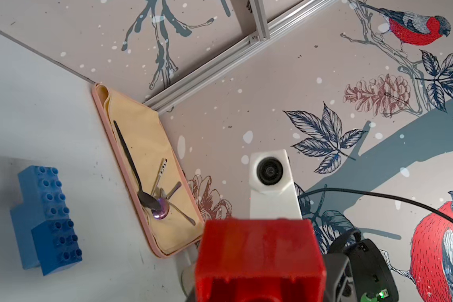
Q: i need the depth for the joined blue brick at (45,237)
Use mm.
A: roughly 279 mm
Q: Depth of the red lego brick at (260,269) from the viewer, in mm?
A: roughly 67 mm
